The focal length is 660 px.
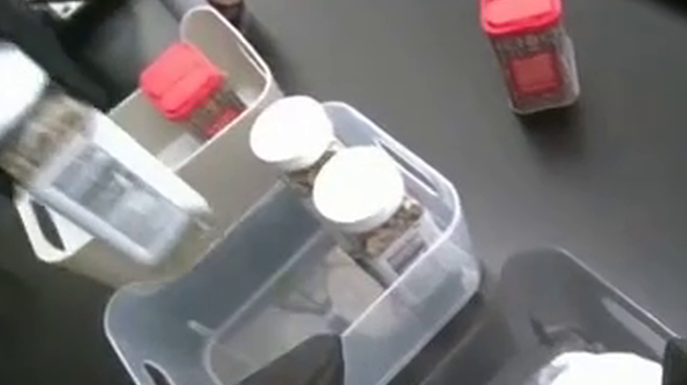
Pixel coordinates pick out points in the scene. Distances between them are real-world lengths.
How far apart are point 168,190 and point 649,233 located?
0.26m

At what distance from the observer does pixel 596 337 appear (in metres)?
0.33

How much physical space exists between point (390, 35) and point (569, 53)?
175mm

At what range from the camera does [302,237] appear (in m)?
0.47

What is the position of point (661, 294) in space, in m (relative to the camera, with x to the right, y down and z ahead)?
(0.177, 0.056, 0.342)

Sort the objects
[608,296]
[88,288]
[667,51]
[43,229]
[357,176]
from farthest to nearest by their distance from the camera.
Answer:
[88,288] → [43,229] → [667,51] → [357,176] → [608,296]

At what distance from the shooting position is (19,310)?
571 mm

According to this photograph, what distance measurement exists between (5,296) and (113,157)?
362mm

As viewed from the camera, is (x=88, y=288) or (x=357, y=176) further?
(x=88, y=288)

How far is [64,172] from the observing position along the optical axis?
0.934 ft

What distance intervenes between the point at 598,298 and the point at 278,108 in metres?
0.20

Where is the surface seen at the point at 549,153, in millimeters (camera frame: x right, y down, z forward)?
(137, -26, 426)

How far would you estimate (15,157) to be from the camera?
0.903ft

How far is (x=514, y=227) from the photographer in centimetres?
40.9

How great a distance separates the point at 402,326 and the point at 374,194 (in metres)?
0.08

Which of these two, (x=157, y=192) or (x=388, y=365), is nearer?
(x=157, y=192)

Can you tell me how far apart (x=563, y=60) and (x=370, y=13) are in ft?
0.72

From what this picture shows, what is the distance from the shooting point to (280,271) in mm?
469

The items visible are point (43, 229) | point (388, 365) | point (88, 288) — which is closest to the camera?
point (388, 365)

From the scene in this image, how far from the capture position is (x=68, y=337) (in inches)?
20.92

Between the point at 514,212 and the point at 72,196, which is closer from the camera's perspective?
the point at 72,196

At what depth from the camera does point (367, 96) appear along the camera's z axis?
531 millimetres

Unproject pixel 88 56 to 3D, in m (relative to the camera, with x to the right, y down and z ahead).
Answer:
(-0.255, -0.137, 0.732)
